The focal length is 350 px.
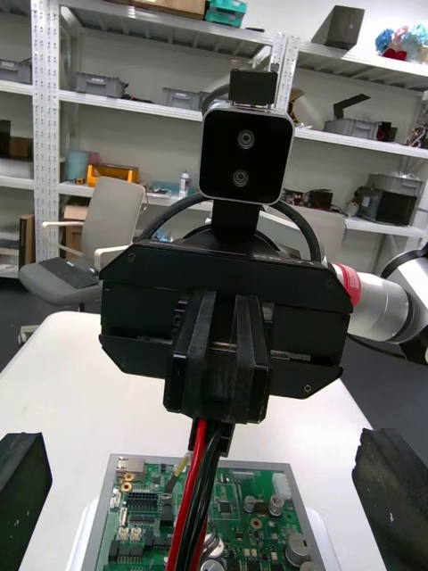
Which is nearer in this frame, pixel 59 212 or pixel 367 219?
pixel 59 212

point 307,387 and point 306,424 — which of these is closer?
point 307,387

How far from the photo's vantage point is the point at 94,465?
508 mm

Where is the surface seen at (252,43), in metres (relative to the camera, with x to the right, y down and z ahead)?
(0.249, -1.435, 2.061)

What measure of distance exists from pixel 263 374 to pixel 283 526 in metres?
0.28

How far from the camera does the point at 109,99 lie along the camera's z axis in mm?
2181

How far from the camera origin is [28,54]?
2.23m

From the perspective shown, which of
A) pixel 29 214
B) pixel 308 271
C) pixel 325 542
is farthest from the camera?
pixel 29 214

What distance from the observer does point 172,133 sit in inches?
103.35

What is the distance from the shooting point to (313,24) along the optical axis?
7.191 feet

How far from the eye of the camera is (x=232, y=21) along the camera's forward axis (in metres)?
1.98

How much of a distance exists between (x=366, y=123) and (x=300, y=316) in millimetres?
2604

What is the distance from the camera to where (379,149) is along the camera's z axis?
2.36 m

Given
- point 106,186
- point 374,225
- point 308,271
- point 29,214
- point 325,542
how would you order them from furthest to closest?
1. point 374,225
2. point 29,214
3. point 106,186
4. point 325,542
5. point 308,271

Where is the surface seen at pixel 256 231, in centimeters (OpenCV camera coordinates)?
(2.7, -3.1, 20.5)

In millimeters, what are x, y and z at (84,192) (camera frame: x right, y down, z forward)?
(-860, -625, 2368)

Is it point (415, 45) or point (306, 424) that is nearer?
point (306, 424)

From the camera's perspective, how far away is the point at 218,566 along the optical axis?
10.09 inches

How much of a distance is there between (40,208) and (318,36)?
2080mm

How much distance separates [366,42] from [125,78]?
160.0cm

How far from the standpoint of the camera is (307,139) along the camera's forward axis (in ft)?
9.03

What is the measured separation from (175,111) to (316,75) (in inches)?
40.49

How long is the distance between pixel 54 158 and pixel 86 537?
2.38 metres
